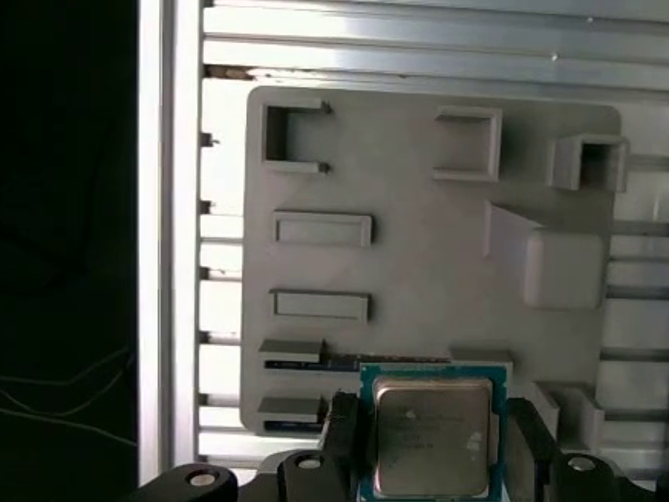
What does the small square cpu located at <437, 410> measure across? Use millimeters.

32 mm

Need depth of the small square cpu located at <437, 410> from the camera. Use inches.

6.0 in

